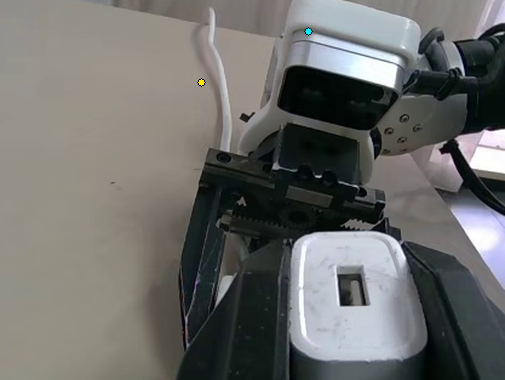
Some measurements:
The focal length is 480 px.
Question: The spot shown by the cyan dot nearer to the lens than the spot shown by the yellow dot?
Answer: yes

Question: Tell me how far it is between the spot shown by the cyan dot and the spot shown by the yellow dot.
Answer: 11.9 inches

